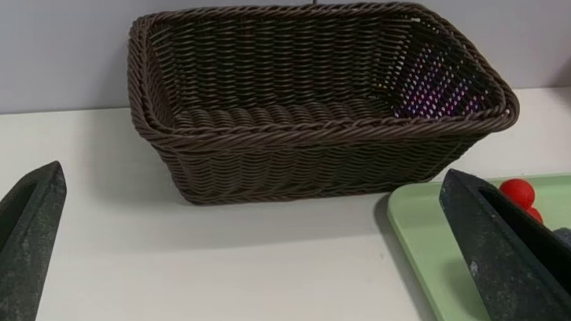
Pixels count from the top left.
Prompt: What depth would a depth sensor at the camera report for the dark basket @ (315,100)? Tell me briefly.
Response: 55.8 centimeters, roughly.

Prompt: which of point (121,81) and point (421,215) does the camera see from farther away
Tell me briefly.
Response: The farther one is point (121,81).

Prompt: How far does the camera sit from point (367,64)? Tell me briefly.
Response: The depth is 55.3 centimeters.

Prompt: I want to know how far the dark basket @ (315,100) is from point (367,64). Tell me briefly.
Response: ~6.4 centimeters

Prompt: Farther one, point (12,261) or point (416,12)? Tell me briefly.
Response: That would be point (416,12).

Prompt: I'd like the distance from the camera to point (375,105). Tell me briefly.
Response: Estimated at 56.2 centimeters.

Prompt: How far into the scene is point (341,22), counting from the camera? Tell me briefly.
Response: It's about 52.0 centimeters away.

